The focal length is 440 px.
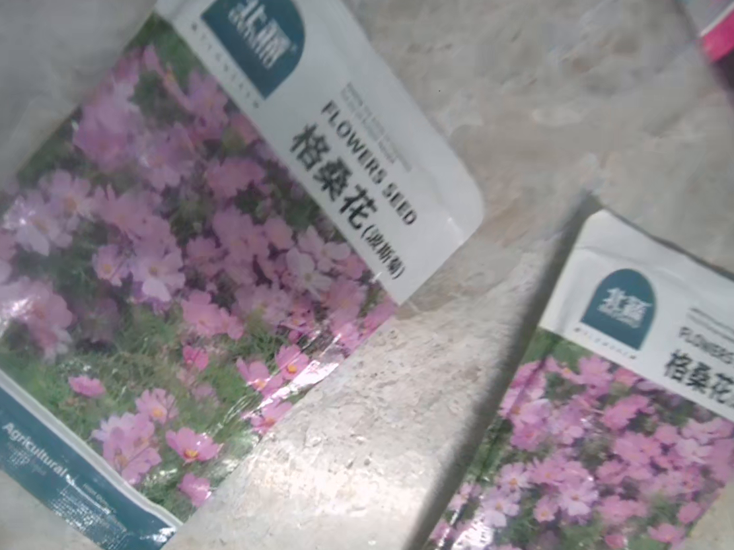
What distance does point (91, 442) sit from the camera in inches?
5.37

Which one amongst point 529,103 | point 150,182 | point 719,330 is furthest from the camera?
point 719,330

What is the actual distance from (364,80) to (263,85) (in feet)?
0.100

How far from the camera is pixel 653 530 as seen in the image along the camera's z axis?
19.5 centimetres

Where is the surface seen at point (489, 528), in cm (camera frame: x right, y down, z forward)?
(4.8, 9.7, 17.8)

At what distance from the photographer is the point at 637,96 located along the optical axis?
165 millimetres

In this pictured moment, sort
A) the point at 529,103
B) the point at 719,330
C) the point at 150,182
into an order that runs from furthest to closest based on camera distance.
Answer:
the point at 719,330 → the point at 529,103 → the point at 150,182

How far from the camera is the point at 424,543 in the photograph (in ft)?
0.574

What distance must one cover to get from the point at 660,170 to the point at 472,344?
0.085 meters

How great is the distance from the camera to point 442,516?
0.172m

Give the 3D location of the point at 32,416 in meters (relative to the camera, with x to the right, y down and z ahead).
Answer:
(-0.111, 0.044, 0.131)

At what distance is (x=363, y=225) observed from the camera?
148 mm

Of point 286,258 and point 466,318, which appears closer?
point 286,258

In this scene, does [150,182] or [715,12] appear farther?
[715,12]

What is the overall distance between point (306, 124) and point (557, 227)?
0.305 feet

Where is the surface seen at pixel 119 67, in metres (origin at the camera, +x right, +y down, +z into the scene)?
(-0.071, -0.055, 0.125)

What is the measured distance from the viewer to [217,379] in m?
0.142

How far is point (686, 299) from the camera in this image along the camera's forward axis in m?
0.177

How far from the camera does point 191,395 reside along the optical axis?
0.141 m

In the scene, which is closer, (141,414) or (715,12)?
(141,414)

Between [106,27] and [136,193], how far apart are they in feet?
0.142

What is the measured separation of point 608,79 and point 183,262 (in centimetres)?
14.8

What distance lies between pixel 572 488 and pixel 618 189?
11.0 cm
